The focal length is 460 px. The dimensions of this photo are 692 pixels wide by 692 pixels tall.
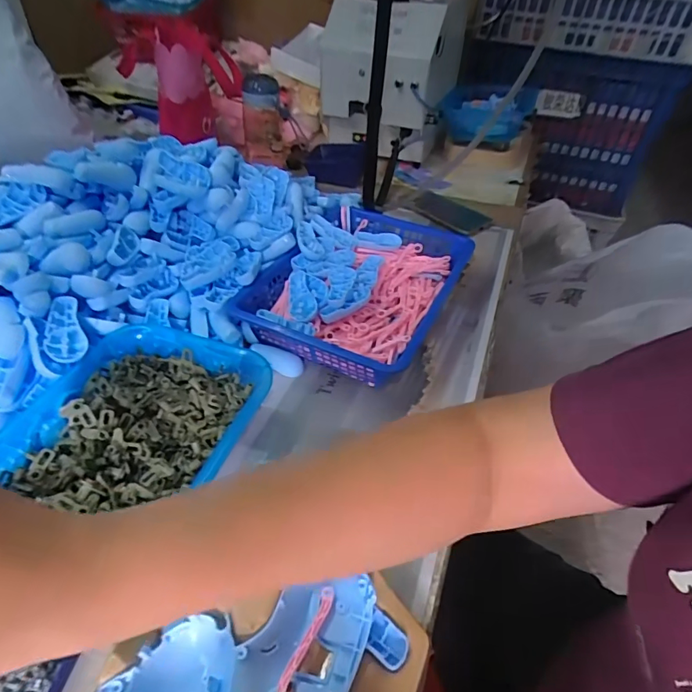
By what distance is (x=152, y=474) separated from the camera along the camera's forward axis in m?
0.40

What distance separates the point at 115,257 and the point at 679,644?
54.8cm

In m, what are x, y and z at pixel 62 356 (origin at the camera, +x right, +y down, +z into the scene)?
(-0.266, 0.010, 0.431)

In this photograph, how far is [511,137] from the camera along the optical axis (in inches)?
37.76

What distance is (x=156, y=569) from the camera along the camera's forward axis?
161 mm

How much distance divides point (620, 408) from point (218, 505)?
192 mm

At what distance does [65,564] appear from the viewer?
14.6cm

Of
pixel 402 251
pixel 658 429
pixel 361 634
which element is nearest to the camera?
pixel 658 429

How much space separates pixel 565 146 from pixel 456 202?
0.75 meters

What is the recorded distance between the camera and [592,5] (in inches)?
44.56

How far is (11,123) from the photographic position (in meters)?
0.74

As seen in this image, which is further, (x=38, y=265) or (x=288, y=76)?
(x=288, y=76)

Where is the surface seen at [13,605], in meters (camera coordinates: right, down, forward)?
(-0.097, 0.075, 0.133)

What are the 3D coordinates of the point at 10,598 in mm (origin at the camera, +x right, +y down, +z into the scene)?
(-98, 73, 134)

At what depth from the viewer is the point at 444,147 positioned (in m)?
0.98

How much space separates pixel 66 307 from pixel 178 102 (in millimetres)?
533

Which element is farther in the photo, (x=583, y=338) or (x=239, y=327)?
(x=583, y=338)

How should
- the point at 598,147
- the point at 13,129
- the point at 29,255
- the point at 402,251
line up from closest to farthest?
the point at 29,255 < the point at 402,251 < the point at 13,129 < the point at 598,147

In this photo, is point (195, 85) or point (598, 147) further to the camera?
point (598, 147)

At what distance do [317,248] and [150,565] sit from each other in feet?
1.57

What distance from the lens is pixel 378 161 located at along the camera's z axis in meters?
0.95

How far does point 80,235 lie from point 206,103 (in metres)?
0.47

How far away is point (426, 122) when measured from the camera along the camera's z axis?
89.1 cm
